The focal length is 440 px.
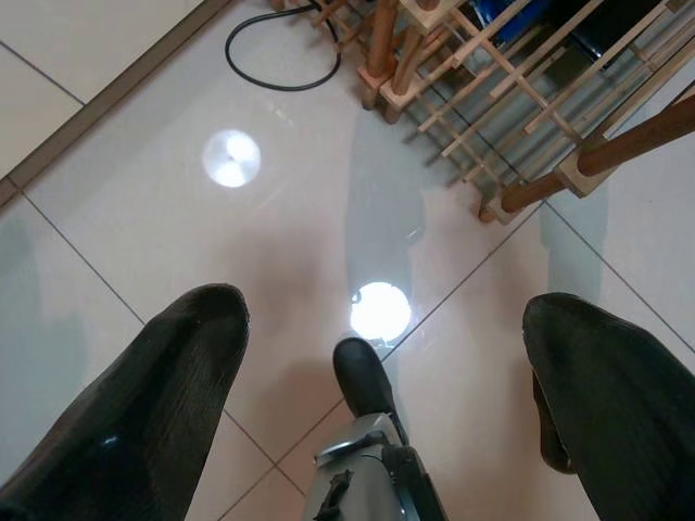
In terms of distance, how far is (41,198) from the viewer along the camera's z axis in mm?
651

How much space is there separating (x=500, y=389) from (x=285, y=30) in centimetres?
62.7

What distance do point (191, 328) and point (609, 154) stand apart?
39.6cm

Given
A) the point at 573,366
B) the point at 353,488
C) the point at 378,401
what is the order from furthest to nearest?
the point at 378,401 > the point at 353,488 > the point at 573,366

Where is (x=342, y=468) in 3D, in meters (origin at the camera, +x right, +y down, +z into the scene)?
(-0.004, 0.145, 0.311)

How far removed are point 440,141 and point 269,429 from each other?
49.3 cm

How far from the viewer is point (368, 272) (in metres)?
0.661

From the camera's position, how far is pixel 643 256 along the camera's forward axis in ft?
2.177

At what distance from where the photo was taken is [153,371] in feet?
0.216

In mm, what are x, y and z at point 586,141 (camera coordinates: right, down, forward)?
(219, -111, 403)

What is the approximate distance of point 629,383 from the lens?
0.068 metres

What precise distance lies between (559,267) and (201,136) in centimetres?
57.4

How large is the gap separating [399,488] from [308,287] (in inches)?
15.44

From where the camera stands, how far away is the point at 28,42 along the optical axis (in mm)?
470

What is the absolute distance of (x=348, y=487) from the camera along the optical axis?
278 millimetres

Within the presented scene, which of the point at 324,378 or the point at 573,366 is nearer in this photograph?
the point at 573,366

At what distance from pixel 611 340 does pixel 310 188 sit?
2.005 feet

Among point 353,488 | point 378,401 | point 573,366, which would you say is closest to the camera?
point 573,366

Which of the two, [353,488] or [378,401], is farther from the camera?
[378,401]

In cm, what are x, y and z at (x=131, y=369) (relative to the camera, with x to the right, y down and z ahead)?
(-3.2, 1.6, 6.6)

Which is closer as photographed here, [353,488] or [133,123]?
[353,488]

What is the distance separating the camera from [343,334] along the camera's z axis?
65.4cm

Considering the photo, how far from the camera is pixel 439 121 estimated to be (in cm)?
65.1
